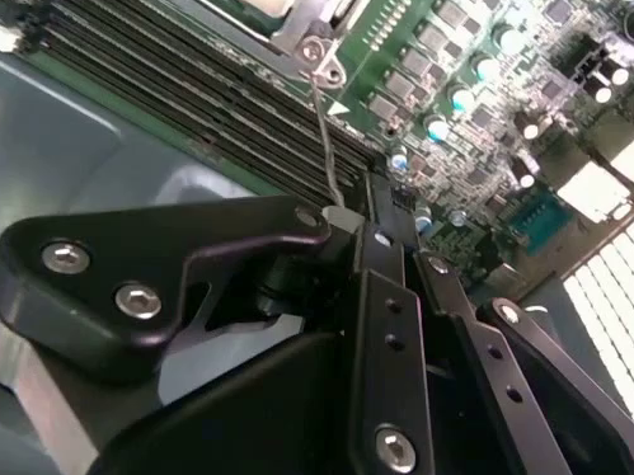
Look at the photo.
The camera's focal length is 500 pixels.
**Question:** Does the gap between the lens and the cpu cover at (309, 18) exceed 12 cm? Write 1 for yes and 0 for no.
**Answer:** 1

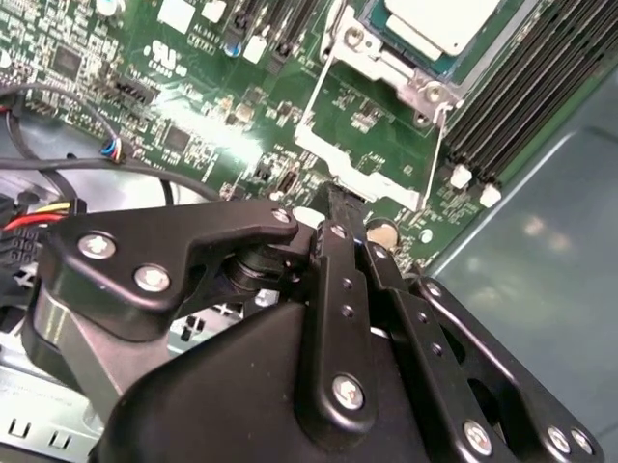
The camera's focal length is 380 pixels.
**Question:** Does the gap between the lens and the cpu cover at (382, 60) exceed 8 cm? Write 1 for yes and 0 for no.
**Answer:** 1

